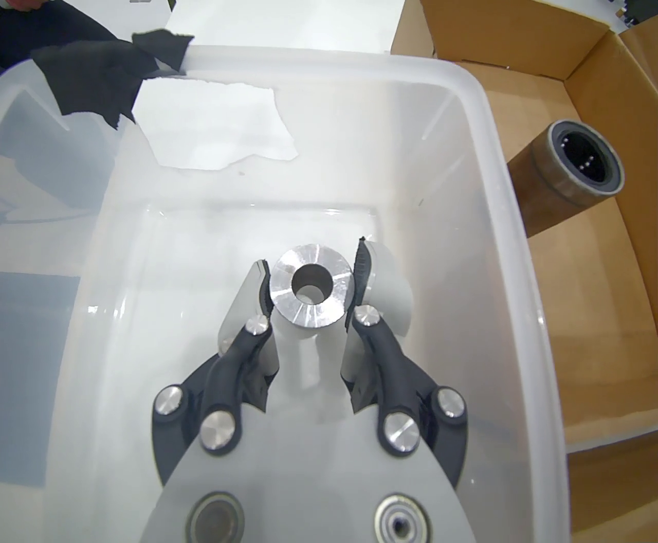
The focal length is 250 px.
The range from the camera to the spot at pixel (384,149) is 5 inches.
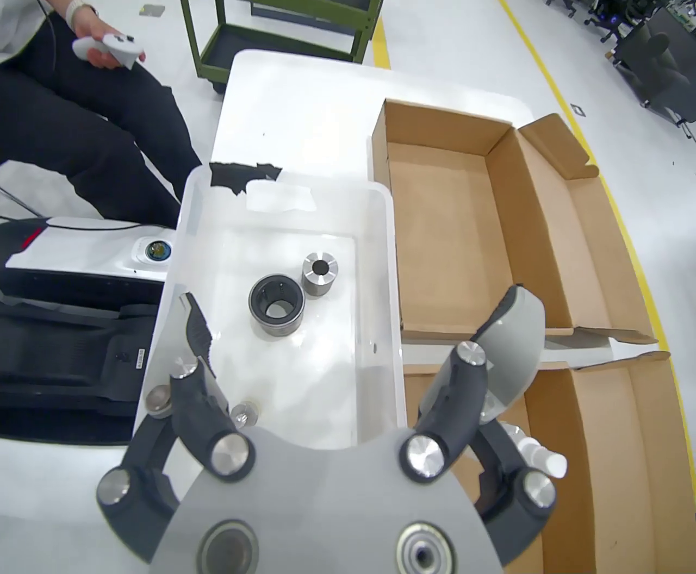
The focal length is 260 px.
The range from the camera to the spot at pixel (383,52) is 58 inches.
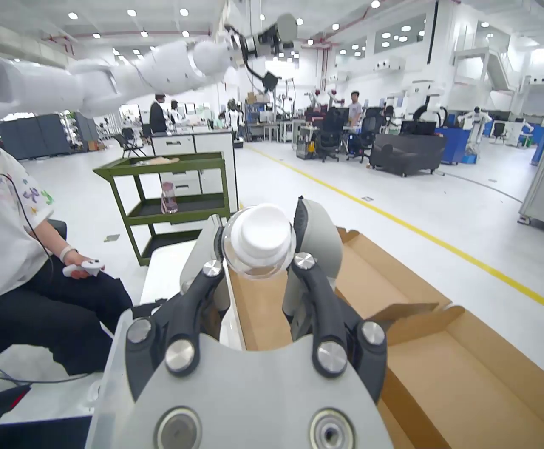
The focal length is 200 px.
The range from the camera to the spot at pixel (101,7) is 166 inches.
